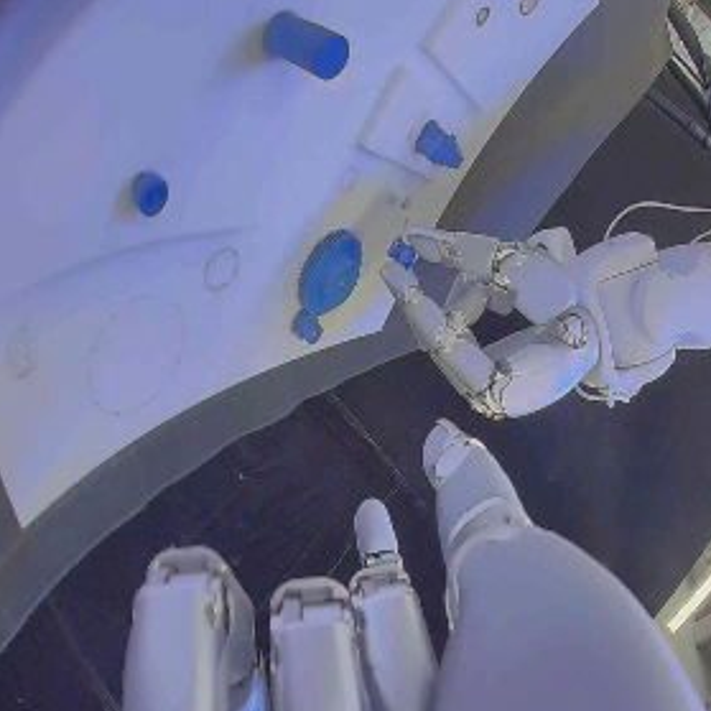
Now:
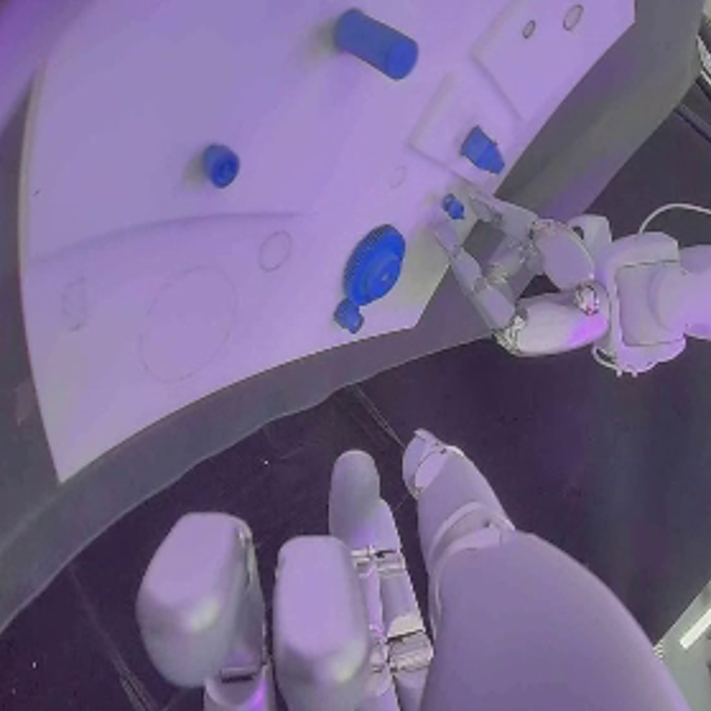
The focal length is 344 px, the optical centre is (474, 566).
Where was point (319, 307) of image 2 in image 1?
[274, 320]
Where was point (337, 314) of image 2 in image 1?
[294, 326]
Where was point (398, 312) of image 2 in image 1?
[361, 317]
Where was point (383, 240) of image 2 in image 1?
[338, 247]
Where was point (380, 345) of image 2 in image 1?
[345, 352]
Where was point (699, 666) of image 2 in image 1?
[688, 648]
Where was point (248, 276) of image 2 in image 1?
[195, 298]
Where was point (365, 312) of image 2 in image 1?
[324, 321]
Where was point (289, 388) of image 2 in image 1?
[251, 405]
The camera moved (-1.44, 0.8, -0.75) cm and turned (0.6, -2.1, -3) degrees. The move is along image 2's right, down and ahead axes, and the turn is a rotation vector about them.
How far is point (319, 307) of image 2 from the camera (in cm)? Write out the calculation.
Match in image 1: (274, 320)
Lens distortion: too large to triangulate
Estimated depth ~ 23.4 cm
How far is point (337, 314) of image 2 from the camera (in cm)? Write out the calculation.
Match in image 1: (294, 326)
Lens distortion: too large to triangulate
Estimated depth ~ 25.5 cm
